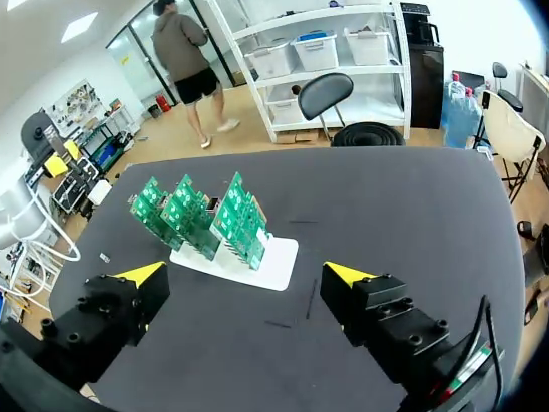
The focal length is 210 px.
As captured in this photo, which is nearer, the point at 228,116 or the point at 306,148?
the point at 306,148

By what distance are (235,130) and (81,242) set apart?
189.8 centimetres

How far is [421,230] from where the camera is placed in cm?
25.2

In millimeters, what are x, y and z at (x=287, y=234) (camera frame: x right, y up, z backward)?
(20, -43, -325)

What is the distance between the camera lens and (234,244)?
0.215m

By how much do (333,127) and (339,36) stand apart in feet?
2.556

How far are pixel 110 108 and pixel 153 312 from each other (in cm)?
485.1

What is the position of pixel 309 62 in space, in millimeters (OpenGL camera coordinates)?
(248, 912, -1124)

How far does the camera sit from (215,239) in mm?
302

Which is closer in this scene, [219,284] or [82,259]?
[219,284]

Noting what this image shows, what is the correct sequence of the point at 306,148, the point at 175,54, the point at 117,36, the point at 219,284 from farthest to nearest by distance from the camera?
the point at 117,36 > the point at 175,54 > the point at 306,148 > the point at 219,284

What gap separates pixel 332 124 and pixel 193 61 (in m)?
1.196

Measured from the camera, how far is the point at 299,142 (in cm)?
165.9

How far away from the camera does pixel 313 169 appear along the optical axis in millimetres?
394

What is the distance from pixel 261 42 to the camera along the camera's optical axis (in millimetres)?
1422

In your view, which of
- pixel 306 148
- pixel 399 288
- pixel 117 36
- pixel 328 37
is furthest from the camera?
pixel 117 36

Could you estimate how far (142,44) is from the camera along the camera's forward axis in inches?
100.37

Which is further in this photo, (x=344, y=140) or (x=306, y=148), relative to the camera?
(x=344, y=140)

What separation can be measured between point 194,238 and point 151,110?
15.049 ft

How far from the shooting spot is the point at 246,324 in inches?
9.86

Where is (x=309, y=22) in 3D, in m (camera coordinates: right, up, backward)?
(0.322, 1.419, -1.178)

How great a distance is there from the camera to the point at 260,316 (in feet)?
0.832

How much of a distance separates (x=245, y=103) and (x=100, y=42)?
3.880 meters
